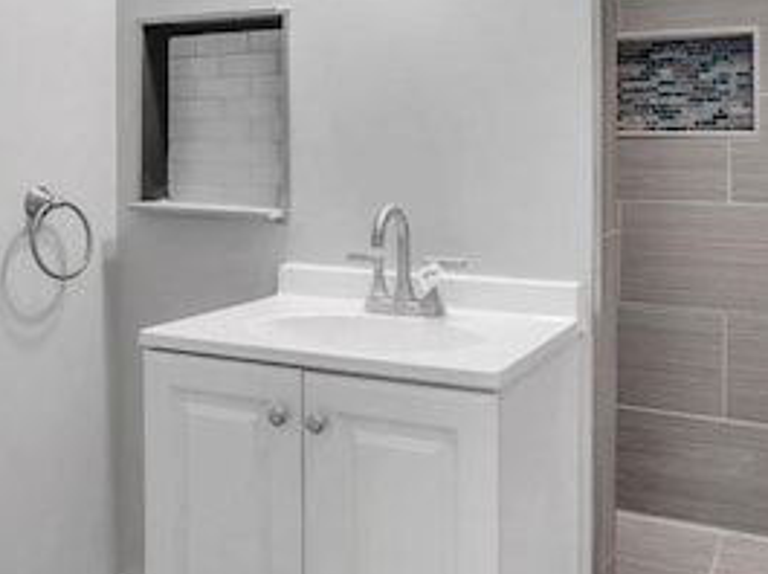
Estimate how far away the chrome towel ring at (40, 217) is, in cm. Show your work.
Endpoints: (59, 194), (59, 284)
Real size ≈ 20.0 cm
Size in the image = 284 - 194 = 90 px
Focal length ≈ 980 px
Distance = focal length · real size / size in the image = 980 · 20.0 / 90 = 217.8 cm
